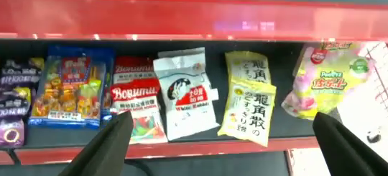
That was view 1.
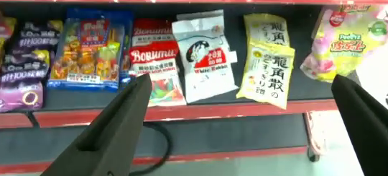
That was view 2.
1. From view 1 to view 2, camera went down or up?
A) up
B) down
B) down
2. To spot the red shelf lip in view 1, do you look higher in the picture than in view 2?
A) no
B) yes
A) no
